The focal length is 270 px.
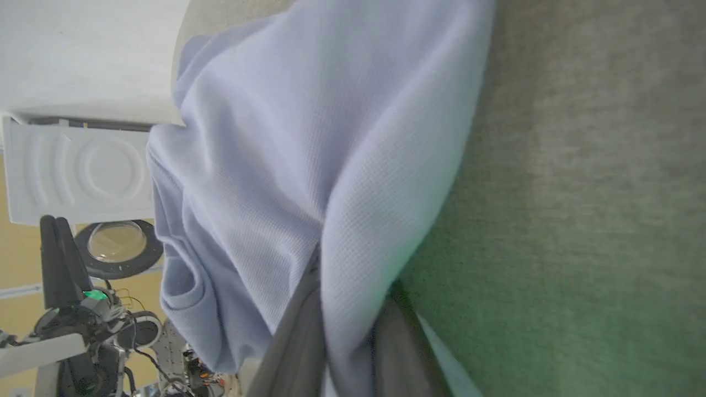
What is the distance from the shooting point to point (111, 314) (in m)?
0.259

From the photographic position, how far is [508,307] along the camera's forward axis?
0.284ft

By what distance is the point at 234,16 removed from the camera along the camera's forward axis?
220mm

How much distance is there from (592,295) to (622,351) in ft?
0.051

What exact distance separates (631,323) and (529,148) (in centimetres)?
5.1

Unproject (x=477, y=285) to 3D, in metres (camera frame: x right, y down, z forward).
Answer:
(0.043, 0.030, 0.093)

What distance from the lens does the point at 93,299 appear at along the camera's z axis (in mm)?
248

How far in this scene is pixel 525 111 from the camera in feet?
0.244

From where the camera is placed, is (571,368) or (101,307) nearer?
(571,368)

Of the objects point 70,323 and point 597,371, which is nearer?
point 597,371

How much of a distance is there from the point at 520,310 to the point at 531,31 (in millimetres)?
81

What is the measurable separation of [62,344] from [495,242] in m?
0.336

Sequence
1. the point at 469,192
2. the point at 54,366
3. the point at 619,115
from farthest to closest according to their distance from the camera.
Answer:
the point at 54,366, the point at 469,192, the point at 619,115

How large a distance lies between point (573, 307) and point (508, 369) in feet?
0.106

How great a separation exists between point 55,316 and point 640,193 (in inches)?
15.05

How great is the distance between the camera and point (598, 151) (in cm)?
6.4

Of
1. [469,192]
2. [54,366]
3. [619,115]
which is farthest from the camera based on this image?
[54,366]

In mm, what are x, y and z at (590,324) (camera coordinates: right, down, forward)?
(64, 34, 71)

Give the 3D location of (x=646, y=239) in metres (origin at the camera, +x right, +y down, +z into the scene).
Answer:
(0.068, 0.010, 0.060)

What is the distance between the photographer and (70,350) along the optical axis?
8.56 inches

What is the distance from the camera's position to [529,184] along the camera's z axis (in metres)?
0.076

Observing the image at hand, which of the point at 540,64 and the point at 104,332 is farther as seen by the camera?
the point at 104,332

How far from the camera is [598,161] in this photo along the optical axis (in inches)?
2.53
